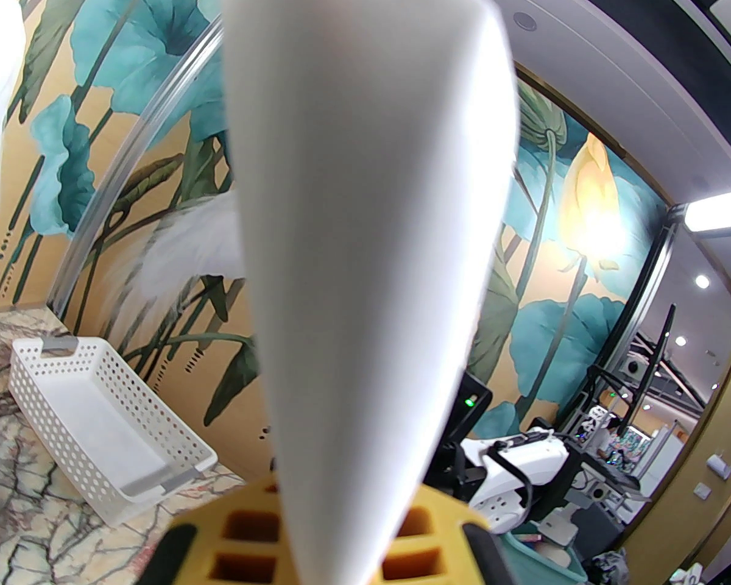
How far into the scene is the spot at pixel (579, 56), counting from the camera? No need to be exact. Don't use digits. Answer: one thousand six hundred forty millimetres
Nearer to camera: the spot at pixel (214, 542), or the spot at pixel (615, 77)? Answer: the spot at pixel (214, 542)
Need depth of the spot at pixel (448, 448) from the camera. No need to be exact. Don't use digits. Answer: two hundred eighty-six millimetres
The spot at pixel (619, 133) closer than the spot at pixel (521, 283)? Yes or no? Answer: no
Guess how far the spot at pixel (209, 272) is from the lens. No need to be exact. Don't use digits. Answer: seven hundred nine millimetres
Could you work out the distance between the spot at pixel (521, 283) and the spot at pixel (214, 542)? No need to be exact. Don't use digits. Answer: seven hundred twenty-three millimetres
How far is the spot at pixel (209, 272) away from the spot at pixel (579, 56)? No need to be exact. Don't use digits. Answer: two thousand one hundred eight millimetres
